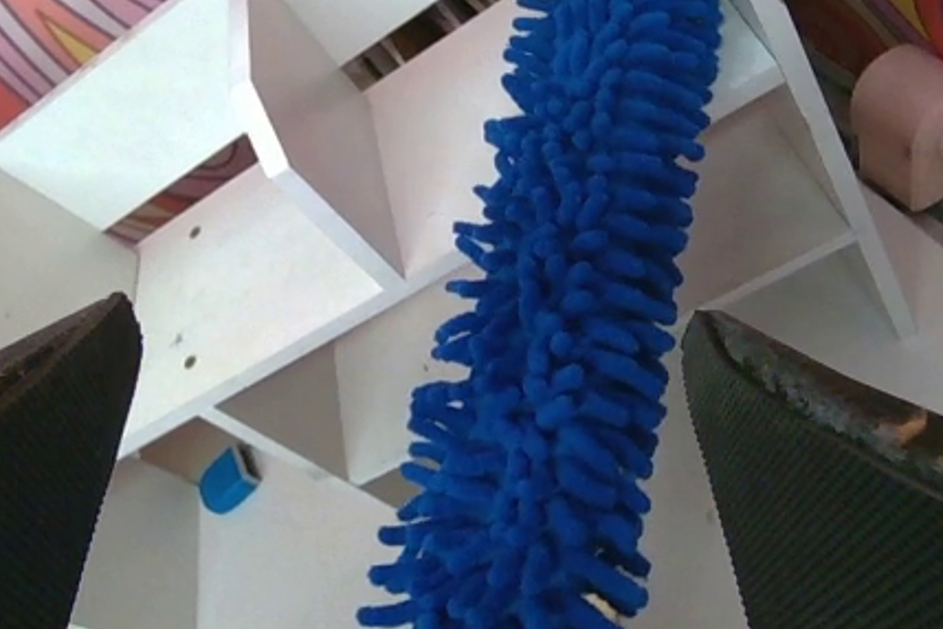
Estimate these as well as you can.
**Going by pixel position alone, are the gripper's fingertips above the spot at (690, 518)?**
Yes

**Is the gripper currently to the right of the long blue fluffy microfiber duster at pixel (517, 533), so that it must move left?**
No

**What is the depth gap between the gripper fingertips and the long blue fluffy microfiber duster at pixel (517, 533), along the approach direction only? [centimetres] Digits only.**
1.5

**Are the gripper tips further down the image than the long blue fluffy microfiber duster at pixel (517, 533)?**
No

